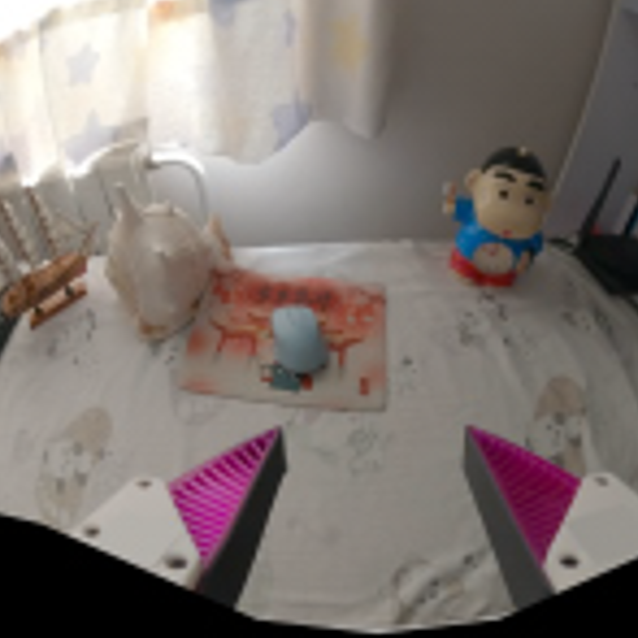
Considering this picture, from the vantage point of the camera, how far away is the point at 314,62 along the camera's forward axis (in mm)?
558

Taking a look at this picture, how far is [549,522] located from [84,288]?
2.166ft

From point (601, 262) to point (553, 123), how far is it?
1.117 ft

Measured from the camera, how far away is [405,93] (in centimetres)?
63.1

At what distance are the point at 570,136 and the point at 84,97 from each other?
103.6 cm

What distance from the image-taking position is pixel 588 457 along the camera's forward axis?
1.231 feet

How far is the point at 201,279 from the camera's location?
52.0 centimetres

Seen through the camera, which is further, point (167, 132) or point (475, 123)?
point (475, 123)

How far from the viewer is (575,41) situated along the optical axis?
0.472 metres

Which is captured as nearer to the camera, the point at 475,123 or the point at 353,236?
the point at 475,123

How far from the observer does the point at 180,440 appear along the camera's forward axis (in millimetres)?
413

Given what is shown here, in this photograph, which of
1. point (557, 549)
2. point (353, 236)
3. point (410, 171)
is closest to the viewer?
point (557, 549)

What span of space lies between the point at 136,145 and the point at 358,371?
1.999 ft

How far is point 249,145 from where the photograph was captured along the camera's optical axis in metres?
0.565

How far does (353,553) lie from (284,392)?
0.206 meters

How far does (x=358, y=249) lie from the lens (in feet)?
2.009

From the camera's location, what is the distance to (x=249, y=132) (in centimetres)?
54.8

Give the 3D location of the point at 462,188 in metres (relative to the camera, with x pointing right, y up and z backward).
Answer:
(0.322, 0.297, -0.787)

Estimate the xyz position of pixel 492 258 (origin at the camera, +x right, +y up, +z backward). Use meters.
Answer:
(0.252, 0.088, -0.510)

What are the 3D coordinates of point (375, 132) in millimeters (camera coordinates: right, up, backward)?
(91, 327, -605)

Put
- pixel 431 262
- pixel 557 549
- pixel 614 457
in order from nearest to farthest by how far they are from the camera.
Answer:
1. pixel 557 549
2. pixel 614 457
3. pixel 431 262

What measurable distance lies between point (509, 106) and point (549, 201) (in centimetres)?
34.8

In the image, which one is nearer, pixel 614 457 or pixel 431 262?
pixel 614 457
